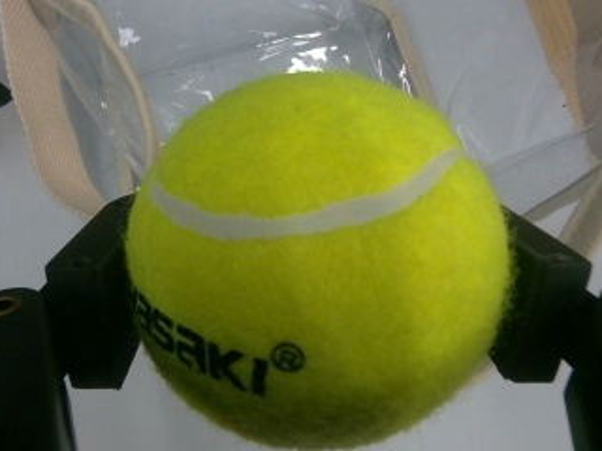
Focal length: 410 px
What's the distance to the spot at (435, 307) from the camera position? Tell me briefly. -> 6 cm from the camera.
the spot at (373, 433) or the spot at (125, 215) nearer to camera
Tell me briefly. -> The spot at (373, 433), it seems.
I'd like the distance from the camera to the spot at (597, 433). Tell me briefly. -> Around 7 cm.
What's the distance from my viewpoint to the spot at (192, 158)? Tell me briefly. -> Maybe 7 cm.
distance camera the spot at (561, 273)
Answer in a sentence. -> I'd say 8 cm.
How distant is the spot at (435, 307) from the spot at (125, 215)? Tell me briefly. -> Roughly 7 cm in a straight line.
